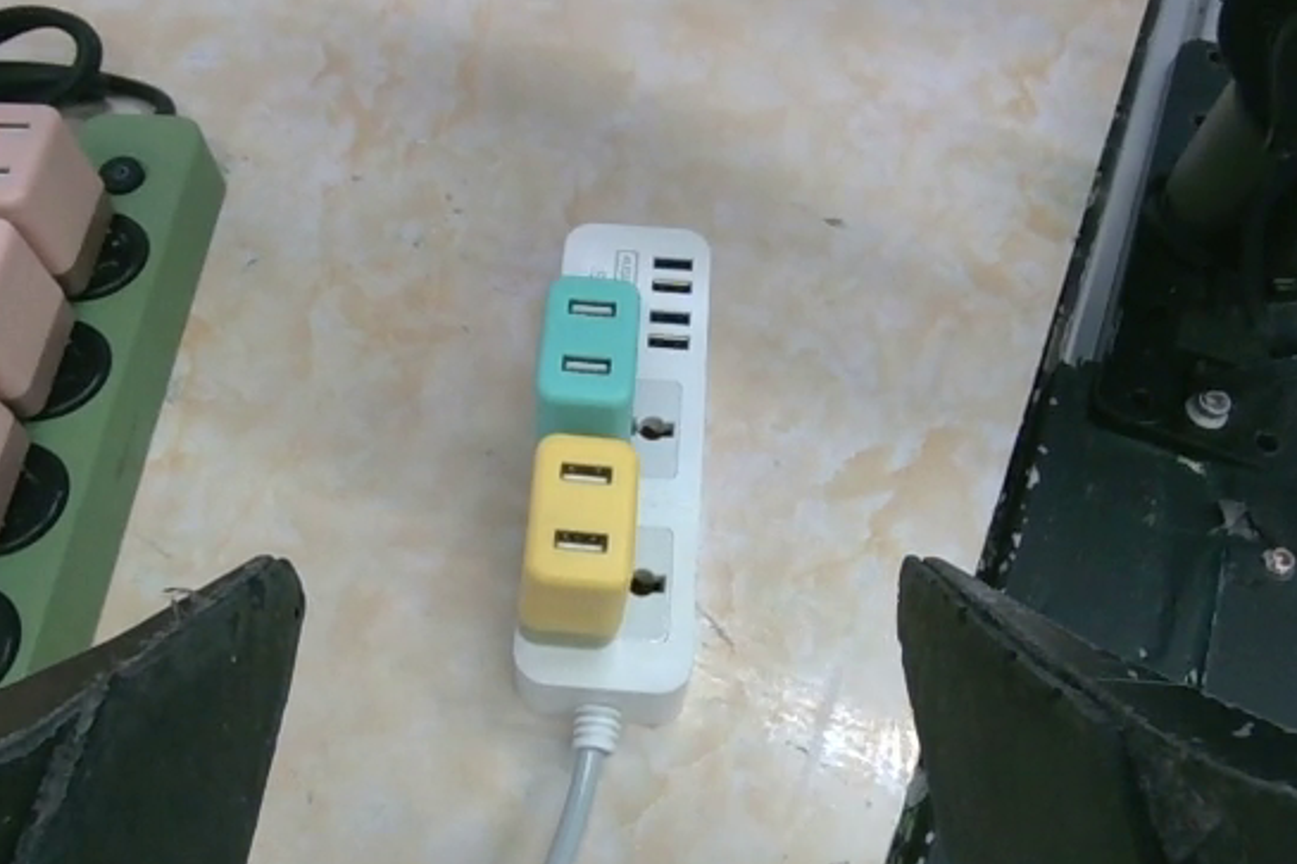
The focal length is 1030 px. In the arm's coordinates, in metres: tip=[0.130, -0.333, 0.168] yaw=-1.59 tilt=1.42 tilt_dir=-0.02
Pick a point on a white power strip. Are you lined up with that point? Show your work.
White power strip: pixel (631, 677)
Going straight down, the gripper lands at: (603, 816)
Error right in the image ≈ 0.008 m
Error up in the image ≈ 0.029 m
Image right, in the arm's axes = (cos(yaw), sin(yaw)) = (cos(-1.59), sin(-1.59)) = (-0.019, -1.000)
Image up, in the arm's axes = (-sin(yaw), cos(yaw)) = (1.000, -0.019)
Move = error right * image right + error up * image up = 0.008 * (-0.019, -1.000) + 0.029 * (1.000, -0.019) = (0.029, -0.009) m
Goal = tip + move = (0.130, -0.333) + (0.029, -0.009) = (0.159, -0.342) m
Length of the move = sqrt(0.029^2 + (-0.009)^2) = 0.030 m
Lined up (within 0.02 m)? 0.030 >= 0.02, so no
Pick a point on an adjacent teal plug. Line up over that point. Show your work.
Adjacent teal plug: pixel (589, 351)
Going straight down, the gripper lands at: (603, 816)
Error right in the image ≈ -0.002 m
Error up in the image ≈ 0.099 m
Image right, in the arm's axes = (cos(yaw), sin(yaw)) = (cos(-1.59), sin(-1.59)) = (-0.019, -1.000)
Image up, in the arm's axes = (-sin(yaw), cos(yaw)) = (1.000, -0.019)
Move = error right * image right + error up * image up = -0.002 * (-0.019, -1.000) + 0.099 * (1.000, -0.019) = (0.099, 0.000) m
Goal = tip + move = (0.130, -0.333) + (0.099, 0.000) = (0.229, -0.333) m
Length of the move = sqrt(0.099^2 + 0.000^2) = 0.099 m
Already lined up (within 0.02 m)? 0.099 >= 0.02, so no
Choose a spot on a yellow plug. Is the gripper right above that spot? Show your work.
Yellow plug: pixel (589, 465)
Going straight down, the gripper lands at: (603, 816)
Error right in the image ≈ -0.002 m
Error up in the image ≈ 0.066 m
Image right, in the arm's axes = (cos(yaw), sin(yaw)) = (cos(-1.59), sin(-1.59)) = (-0.019, -1.000)
Image up, in the arm's axes = (-sin(yaw), cos(yaw)) = (1.000, -0.019)
Move = error right * image right + error up * image up = -0.002 * (-0.019, -1.000) + 0.066 * (1.000, -0.019) = (0.066, 0.001) m
Goal = tip + move = (0.130, -0.333) + (0.066, 0.001) = (0.196, -0.332) m
Length of the move = sqrt(0.066^2 + 0.001^2) = 0.066 m
Lined up (within 0.02 m)? 0.066 >= 0.02, so no
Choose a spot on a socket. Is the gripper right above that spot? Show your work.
Socket: pixel (48, 572)
Going straight down, the gripper lands at: (603, 816)
Error right in the image ≈ -0.153 m
Error up in the image ≈ 0.058 m
Image right, in the arm's axes = (cos(yaw), sin(yaw)) = (cos(-1.59), sin(-1.59)) = (-0.019, -1.000)
Image up, in the arm's axes = (-sin(yaw), cos(yaw)) = (1.000, -0.019)
Move = error right * image right + error up * image up = -0.153 * (-0.019, -1.000) + 0.058 * (1.000, -0.019) = (0.061, 0.152) m
Goal = tip + move = (0.130, -0.333) + (0.061, 0.152) = (0.191, -0.181) m
Length of the move = sqrt(0.061^2 + 0.152^2) = 0.164 m
Lined up (within 0.02 m)? 0.164 >= 0.02, so no
